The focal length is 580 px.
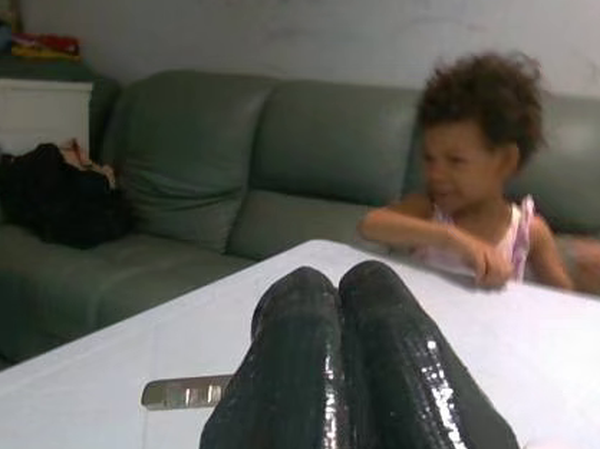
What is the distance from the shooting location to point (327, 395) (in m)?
0.063

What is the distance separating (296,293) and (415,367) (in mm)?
23

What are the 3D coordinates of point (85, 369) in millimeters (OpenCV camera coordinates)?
(-170, 114, 450)

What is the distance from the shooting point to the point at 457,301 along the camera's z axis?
68.6cm

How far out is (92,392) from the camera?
0.417 meters

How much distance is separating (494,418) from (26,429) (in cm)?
37.8

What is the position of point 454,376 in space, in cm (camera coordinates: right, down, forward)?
(1.8, 1.7, 6.6)

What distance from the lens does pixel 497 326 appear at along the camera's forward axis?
624mm

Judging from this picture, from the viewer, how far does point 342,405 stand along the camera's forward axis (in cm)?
6.4

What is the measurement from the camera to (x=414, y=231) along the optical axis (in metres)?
0.792

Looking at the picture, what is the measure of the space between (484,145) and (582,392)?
457 millimetres

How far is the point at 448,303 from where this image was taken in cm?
67.9

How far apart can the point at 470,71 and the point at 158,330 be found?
592 mm

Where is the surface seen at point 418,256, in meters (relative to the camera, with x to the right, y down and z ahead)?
(0.162, 0.044, 0.805)

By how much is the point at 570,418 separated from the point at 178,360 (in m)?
0.311

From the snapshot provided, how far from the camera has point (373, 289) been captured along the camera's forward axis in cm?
8.6

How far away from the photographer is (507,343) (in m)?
0.581

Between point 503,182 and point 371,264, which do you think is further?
point 503,182

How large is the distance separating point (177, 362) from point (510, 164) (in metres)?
0.621
